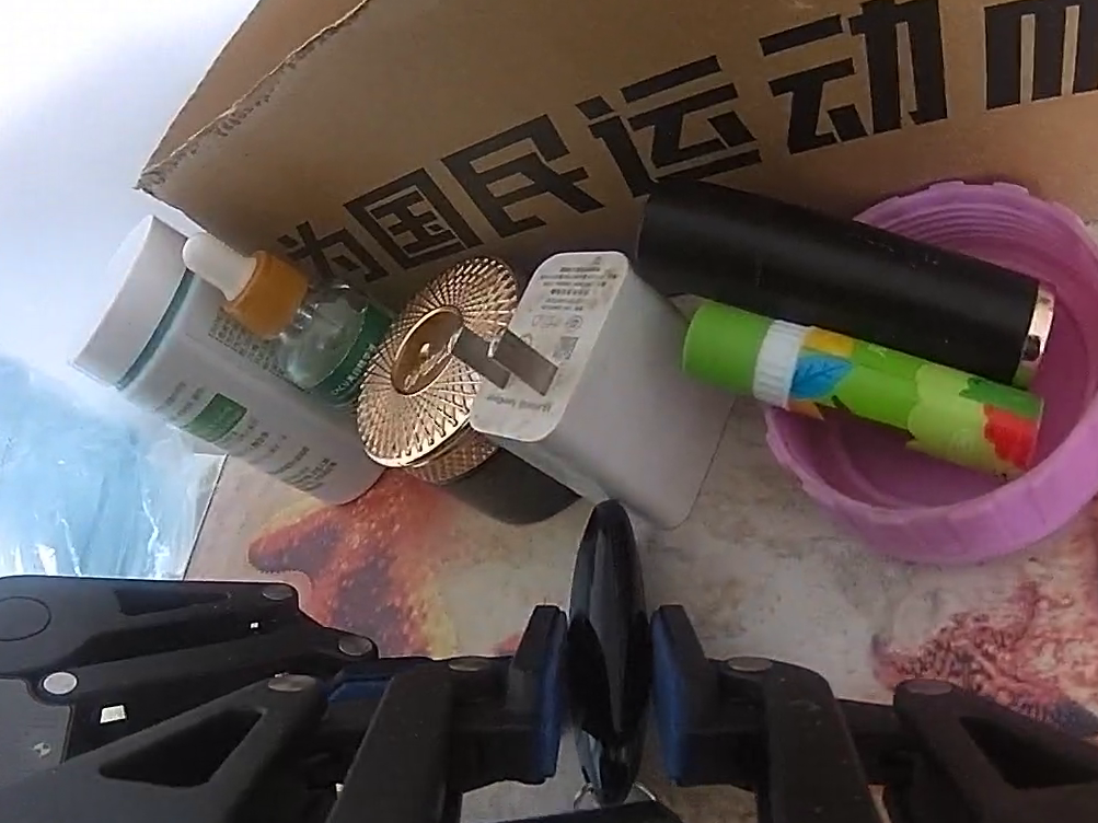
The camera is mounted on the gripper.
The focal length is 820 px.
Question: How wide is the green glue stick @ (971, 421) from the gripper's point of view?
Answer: 1.3 cm

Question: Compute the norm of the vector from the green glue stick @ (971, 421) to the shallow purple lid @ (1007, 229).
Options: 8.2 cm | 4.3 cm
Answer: 4.3 cm

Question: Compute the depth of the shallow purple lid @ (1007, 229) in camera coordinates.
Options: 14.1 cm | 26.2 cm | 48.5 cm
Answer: 14.1 cm

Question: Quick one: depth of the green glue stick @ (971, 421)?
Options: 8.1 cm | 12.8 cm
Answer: 12.8 cm

